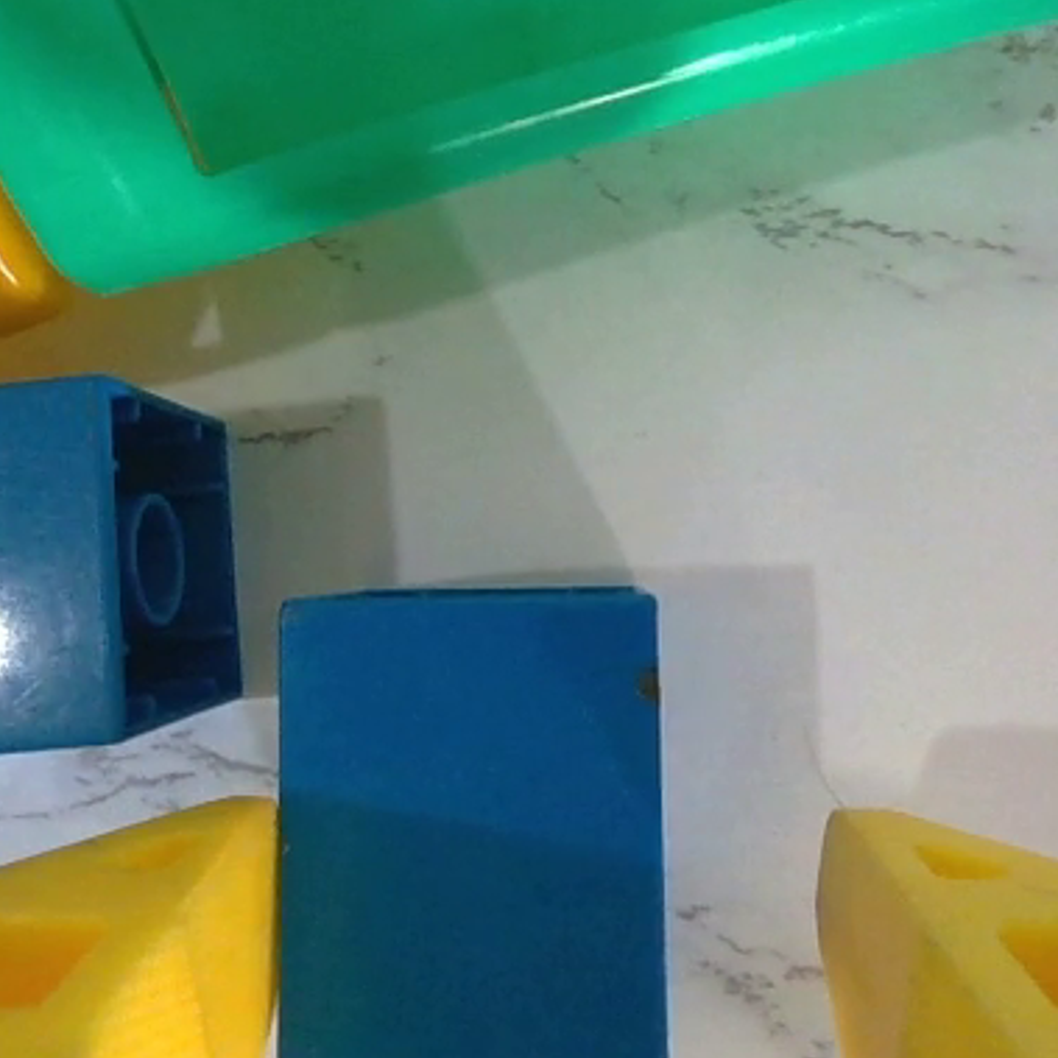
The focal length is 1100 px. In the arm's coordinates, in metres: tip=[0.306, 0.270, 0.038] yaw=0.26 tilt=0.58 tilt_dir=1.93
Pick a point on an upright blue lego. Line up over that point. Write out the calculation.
Upright blue lego: at (467, 852)
Going straight down, the gripper lands at: (556, 865)
Offset right in the picture ≈ -0.007 m
Offset up in the picture ≈ 0.002 m
Picture right, in the arm's axes = (cos(yaw), sin(yaw)) = (cos(0.26), sin(0.26)) = (0.966, 0.257)
Picture up, in the arm's axes = (-sin(yaw), cos(yaw)) = (-0.257, 0.966)
Move = offset right · picture right + offset up · picture up = -0.007 · (0.966, 0.257) + 0.002 · (-0.257, 0.966) = (-0.007, 0.000) m
New position = tip + move = (0.306, 0.270) + (-0.007, 0.000) = (0.299, 0.270) m
Distance to move = √((-0.007)² + 0.000²) = 0.007 m
Lined up before the move (within 0.02 m)? 0.007 < 0.02, so yes
